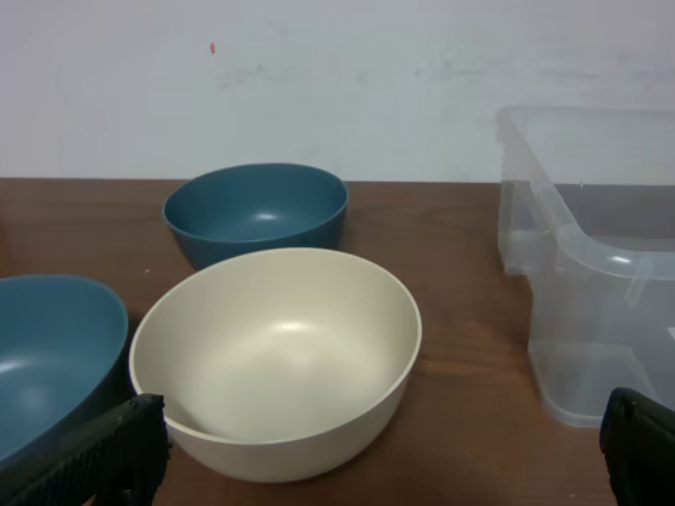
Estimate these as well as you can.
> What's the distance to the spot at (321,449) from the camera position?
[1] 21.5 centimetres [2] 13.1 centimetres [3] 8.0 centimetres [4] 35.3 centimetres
1
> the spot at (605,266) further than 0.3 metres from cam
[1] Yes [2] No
2
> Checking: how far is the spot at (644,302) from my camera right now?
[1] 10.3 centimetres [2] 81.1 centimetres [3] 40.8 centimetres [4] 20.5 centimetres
4
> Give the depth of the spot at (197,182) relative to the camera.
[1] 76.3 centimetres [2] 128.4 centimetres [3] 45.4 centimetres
3
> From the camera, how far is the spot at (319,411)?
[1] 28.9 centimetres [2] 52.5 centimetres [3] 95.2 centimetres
1
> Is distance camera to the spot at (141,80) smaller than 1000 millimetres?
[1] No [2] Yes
2
